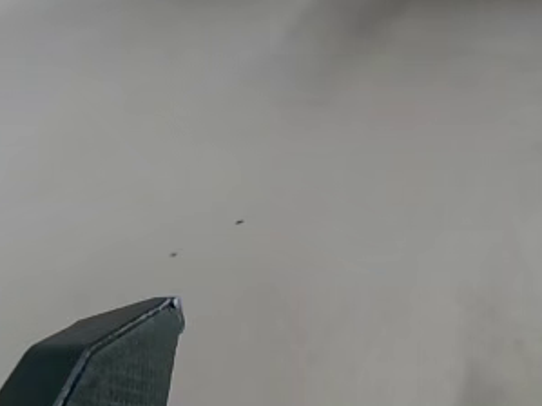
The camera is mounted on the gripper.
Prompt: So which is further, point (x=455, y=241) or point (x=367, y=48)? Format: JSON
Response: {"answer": "point (x=367, y=48)"}

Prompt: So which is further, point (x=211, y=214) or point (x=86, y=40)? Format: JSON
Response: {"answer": "point (x=86, y=40)"}

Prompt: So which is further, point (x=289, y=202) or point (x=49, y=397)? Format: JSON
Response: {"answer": "point (x=289, y=202)"}

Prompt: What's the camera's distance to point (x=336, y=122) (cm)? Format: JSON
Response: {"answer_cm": 24.3}

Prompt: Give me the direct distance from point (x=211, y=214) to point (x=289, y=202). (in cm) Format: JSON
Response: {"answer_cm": 2.2}

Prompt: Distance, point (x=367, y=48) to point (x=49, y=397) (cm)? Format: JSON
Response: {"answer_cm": 24.1}

